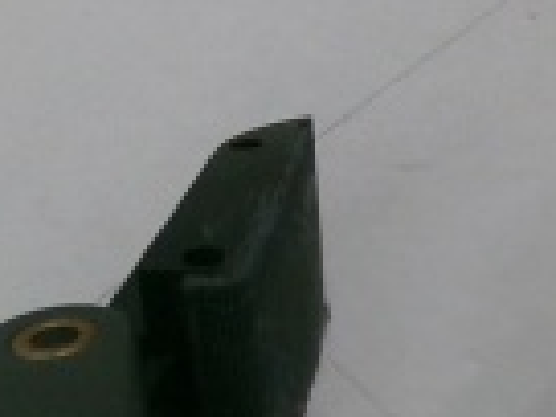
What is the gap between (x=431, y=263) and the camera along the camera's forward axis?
0.174 m

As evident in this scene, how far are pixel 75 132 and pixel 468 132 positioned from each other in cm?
8.8

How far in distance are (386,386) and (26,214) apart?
0.088 m

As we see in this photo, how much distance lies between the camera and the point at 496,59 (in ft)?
0.668

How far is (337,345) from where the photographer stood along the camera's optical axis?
0.549 feet

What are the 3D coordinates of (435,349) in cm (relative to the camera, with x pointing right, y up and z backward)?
(3.0, -2.6, -16.3)

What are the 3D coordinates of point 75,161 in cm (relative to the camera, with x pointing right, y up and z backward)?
(-4.3, 1.0, -20.8)

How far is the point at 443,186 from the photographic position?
18.5 centimetres

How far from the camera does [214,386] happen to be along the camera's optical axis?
0.265 feet

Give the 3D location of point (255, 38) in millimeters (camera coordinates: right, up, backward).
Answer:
(-4, 40, -222)

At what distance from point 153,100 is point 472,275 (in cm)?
8.7

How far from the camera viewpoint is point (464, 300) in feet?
0.551

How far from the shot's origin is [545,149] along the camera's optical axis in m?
0.185

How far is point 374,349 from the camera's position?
16.5 centimetres

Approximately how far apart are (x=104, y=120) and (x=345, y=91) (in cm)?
5.5

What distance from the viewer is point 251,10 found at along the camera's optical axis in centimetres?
22.8

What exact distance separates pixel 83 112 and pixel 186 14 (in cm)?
3.7
